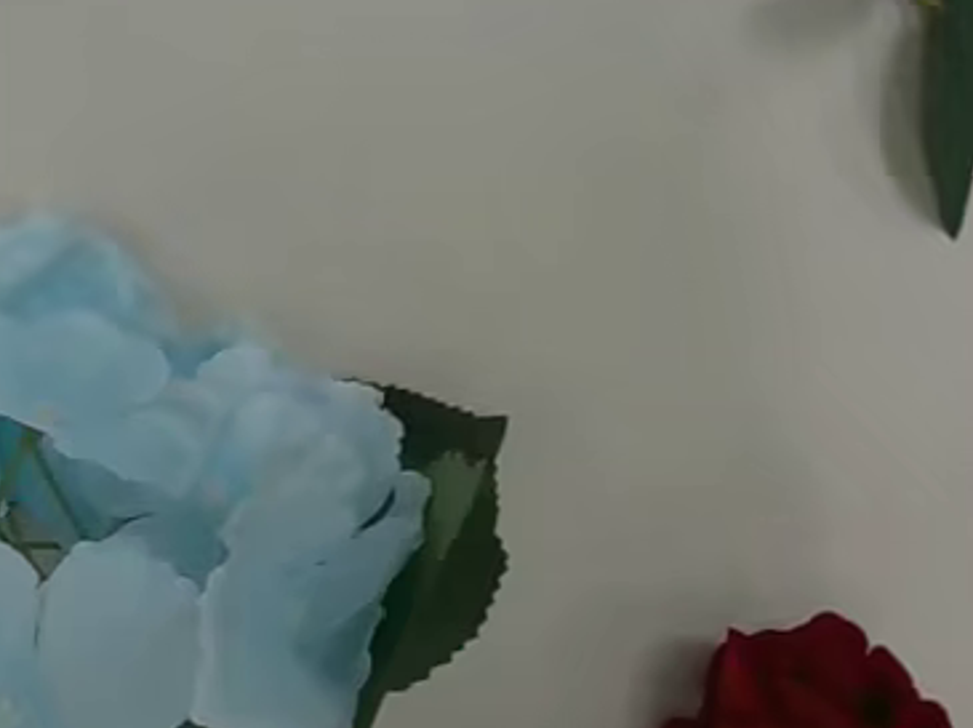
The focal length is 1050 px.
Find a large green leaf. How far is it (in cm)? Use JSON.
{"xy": [961, 81], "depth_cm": 32.9}
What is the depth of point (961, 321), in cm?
36.7
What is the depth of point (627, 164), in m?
0.29
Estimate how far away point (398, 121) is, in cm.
26.2
